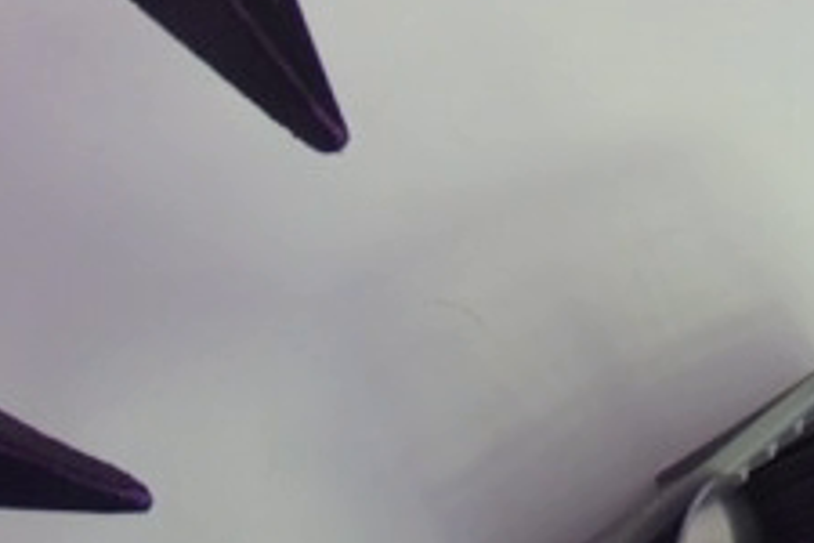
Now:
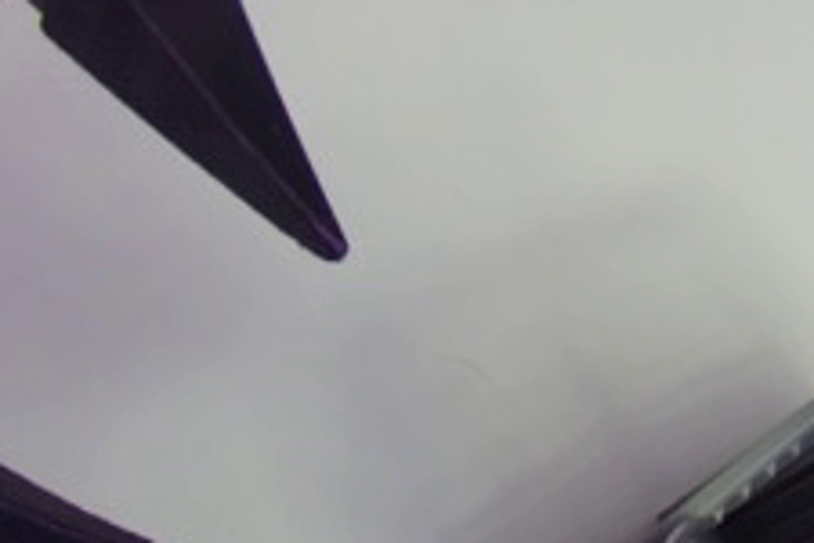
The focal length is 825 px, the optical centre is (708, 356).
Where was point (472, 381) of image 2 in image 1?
[465, 330]
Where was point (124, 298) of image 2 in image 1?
[101, 238]
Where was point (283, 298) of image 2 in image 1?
[269, 239]
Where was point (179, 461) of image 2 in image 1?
[153, 409]
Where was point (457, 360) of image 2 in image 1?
[450, 307]
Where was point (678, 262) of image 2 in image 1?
[683, 212]
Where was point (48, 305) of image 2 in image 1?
[22, 245]
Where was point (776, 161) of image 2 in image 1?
[785, 114]
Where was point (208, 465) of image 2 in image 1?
[183, 414]
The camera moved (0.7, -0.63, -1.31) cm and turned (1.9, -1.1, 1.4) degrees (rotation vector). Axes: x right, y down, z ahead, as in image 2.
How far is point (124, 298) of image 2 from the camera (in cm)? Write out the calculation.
In image 1: (101, 238)
Lens distortion: too large to triangulate
Depth by eye ≈ 21.8 cm
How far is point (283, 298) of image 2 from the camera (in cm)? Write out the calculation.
In image 1: (269, 239)
Lens distortion: too large to triangulate
Depth by eye ≈ 24.0 cm
